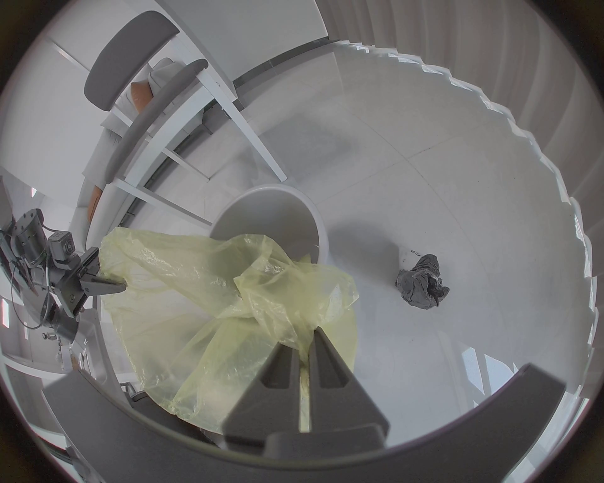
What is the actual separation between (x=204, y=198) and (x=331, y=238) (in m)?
0.69

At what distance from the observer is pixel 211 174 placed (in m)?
0.80

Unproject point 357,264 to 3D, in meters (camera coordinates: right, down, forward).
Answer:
(0.144, 0.059, 0.406)

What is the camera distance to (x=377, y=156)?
469mm

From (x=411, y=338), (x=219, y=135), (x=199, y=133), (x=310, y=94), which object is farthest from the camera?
(x=199, y=133)

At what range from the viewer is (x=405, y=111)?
0.47 m

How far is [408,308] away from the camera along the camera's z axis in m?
0.33

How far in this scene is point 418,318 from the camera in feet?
1.03

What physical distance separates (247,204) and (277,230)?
11.7 cm

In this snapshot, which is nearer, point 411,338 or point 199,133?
point 411,338

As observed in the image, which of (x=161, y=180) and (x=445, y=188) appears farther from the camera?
(x=161, y=180)

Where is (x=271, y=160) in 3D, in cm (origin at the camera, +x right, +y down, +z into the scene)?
(-9.6, -25.9, 47.9)

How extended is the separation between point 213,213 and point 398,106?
93.9 centimetres

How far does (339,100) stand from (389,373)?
1043 mm

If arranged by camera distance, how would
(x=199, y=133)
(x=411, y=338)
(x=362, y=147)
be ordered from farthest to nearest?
(x=199, y=133) → (x=362, y=147) → (x=411, y=338)

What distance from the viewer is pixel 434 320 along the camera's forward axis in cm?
29.5

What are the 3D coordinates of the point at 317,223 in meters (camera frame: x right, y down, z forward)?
(0.021, -0.024, 0.210)

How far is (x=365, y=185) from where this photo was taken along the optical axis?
0.46 m

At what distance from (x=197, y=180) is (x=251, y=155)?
1.385 ft

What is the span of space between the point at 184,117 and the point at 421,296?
56.9 centimetres

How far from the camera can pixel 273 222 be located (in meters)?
0.35

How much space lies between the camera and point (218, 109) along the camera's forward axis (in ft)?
3.91

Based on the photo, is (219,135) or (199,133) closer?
(219,135)
